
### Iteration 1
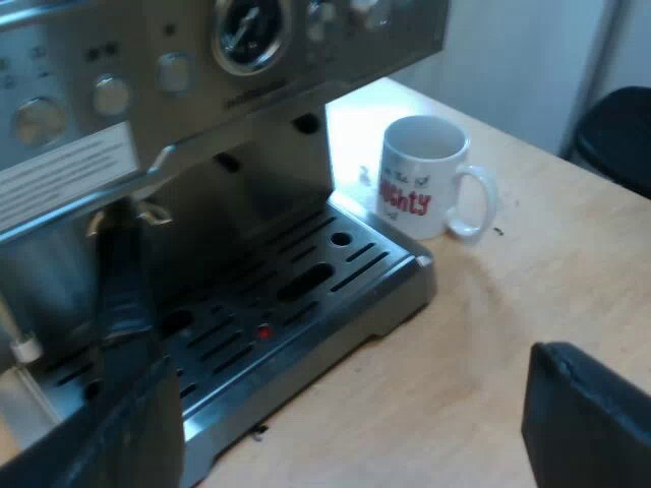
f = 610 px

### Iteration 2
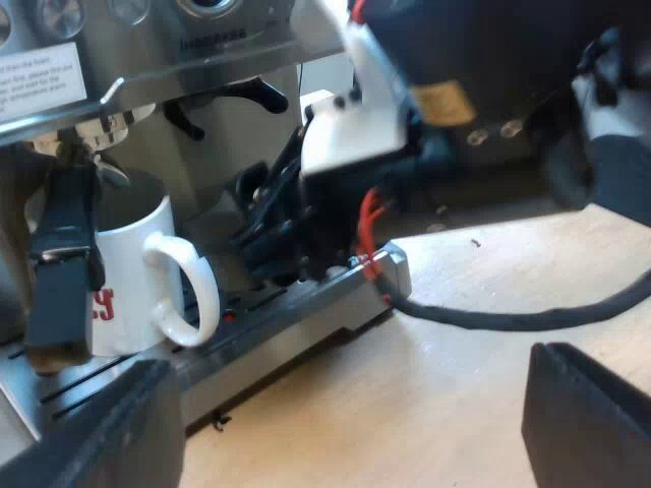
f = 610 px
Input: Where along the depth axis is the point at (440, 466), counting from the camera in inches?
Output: 15.9 in.
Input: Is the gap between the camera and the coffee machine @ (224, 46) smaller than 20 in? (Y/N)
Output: Y.
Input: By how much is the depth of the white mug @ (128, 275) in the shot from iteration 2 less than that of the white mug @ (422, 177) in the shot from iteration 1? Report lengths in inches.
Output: 7.5 in.
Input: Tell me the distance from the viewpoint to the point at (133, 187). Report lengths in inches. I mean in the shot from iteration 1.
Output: 11.0 in.
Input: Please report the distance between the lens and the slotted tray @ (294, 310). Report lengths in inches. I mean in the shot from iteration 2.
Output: 17.2 in.
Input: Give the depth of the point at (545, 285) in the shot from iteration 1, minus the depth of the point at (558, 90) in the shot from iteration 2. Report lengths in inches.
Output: 14.4 in.
